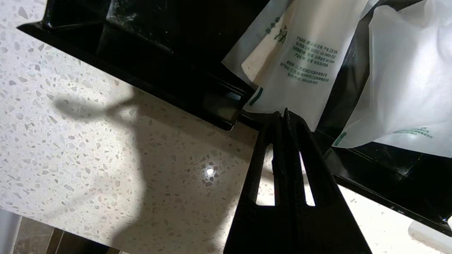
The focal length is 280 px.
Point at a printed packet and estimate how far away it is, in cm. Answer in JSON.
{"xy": [307, 51], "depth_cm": 11.7}
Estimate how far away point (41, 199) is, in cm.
20.2
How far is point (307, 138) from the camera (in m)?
0.112
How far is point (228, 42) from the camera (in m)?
0.139
